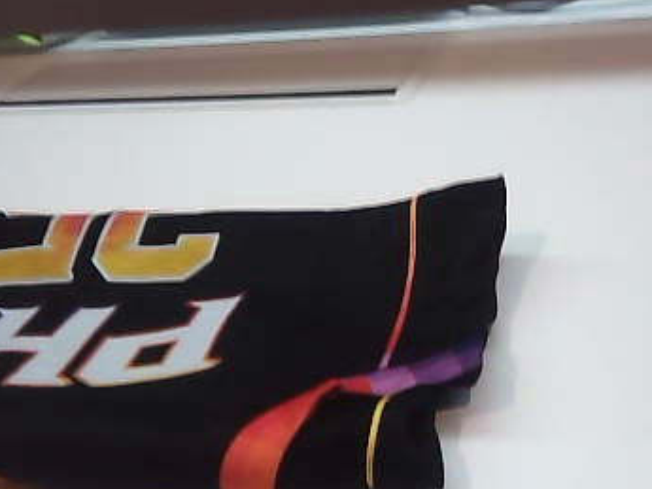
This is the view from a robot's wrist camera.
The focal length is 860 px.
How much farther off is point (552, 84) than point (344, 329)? Looks like 226 mm.
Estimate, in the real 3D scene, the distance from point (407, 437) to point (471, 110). About 347 mm, straight-line.
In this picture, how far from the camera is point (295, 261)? Roughly 438 mm from the viewpoint.
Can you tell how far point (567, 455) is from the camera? Estimated at 306 mm.
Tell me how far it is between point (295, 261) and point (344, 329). Somewhere around 68 mm.
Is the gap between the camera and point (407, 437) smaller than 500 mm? Yes.
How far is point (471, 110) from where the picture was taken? Approximately 594 mm.
